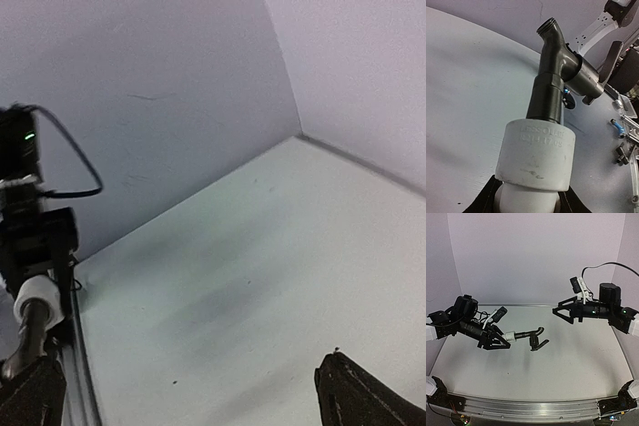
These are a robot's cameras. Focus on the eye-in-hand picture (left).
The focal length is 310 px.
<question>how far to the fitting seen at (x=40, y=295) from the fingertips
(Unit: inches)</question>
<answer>Around 8 inches.</answer>
